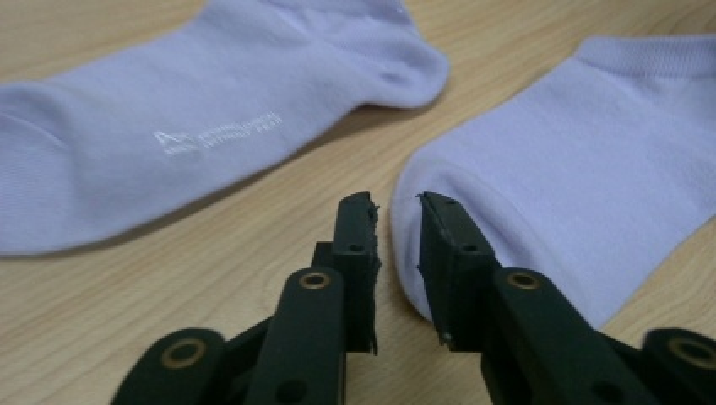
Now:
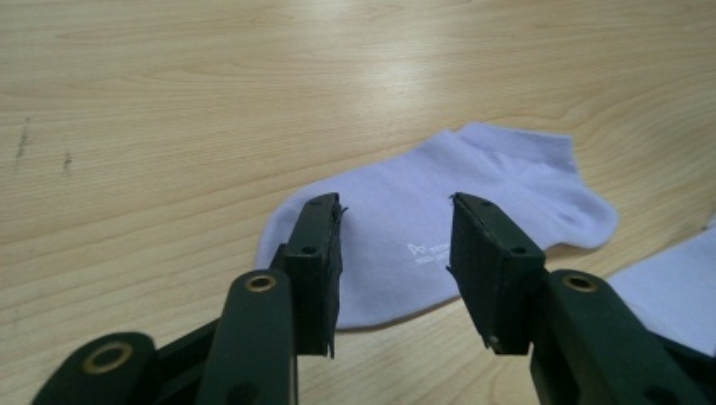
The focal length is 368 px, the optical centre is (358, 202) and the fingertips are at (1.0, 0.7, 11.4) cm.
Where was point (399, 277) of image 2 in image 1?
[137, 175]
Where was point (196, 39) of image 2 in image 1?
out of view
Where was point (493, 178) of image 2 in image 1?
[294, 40]
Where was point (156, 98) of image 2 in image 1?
out of view
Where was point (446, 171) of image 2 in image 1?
[235, 40]
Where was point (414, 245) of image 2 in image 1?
[165, 133]
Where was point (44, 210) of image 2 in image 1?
out of view
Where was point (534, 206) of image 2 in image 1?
[346, 68]
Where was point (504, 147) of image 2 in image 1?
[314, 2]
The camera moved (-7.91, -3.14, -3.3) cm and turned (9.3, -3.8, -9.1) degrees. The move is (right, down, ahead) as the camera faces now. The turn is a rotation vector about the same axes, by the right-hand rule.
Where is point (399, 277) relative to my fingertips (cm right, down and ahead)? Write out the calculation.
In image 1: (137, 175)
Lens distortion: small
Without the rotation = (137, 175) rotated by (-9.3, 3.8, 9.1) degrees = (172, 203)
Parallax in x = 172 − 399 = -227 px
Pixels from centre = 172 − 358 = -186 px
Depth = (focal length × move right − pixels from centre × move ahead) / parallax = (368 × (-7.91) − (-186) × (-3.3)) / (-227) = (-2910.88 − 613.8) / (-227) = -3524.68 / (-227) = 15.5 cm
Right of the camera = (x − centre x) × depth / focal length = (399 − 358) × 15.5 / 368 = 1.7 cm
Down from the camera = (y − centre y) × depth / focal length = (277 − 202) × 15.5 / 368 = 3.2 cm
From the fingertips = (right, down, depth) − fingertips = (1.7, 3.2, 15.5) − (1.0, 0.7, 11.4) = (0.7, 2.5, 4.1) cm
Between the fingers? no
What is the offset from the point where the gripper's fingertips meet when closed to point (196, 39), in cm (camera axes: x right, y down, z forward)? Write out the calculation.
In image 1: out of view, so can't triangulate
Depth by eye ≈ 25.4 cm
Right of the camera ≈ -11.3 cm
Down from the camera ≈ -11.4 cm
From the fingertips = (right, down, depth) − fingertips = (-11.3, -11.4, 25.4) − (1.0, 0.7, 11.4) = (-12.3, -12.1, 14.0) cm
Between the fingers? no
